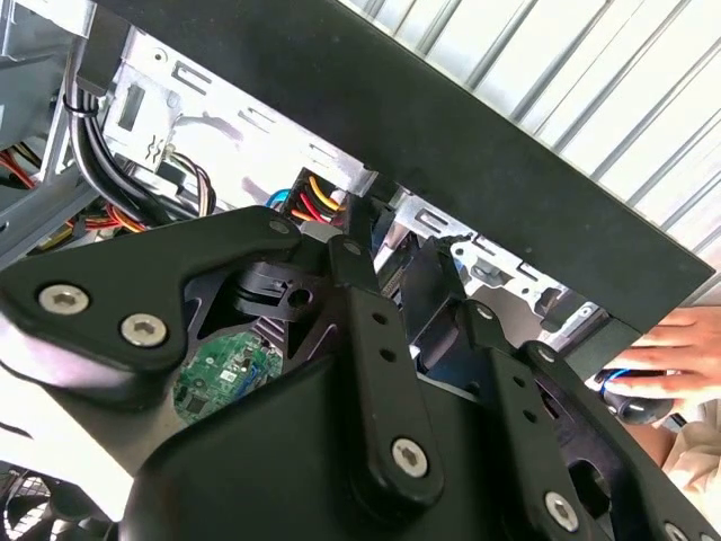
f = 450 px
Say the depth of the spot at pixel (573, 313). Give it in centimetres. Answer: 18.3
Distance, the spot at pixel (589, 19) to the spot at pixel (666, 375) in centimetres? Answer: 29.8
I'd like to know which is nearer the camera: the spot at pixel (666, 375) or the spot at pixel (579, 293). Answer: spot at pixel (579, 293)
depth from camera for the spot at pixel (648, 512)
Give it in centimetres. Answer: 7.9
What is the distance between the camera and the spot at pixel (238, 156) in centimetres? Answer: 32.0
